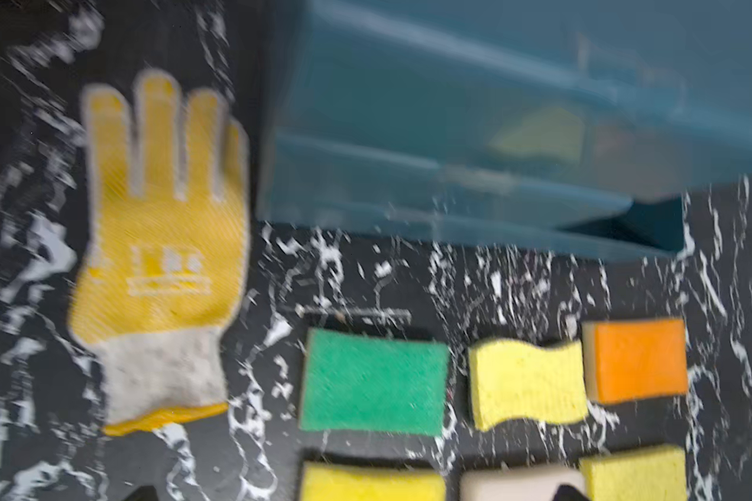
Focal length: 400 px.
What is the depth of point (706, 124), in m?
0.14
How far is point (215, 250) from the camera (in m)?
0.28
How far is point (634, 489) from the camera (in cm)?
37.8
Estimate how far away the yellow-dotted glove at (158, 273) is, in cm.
26.8
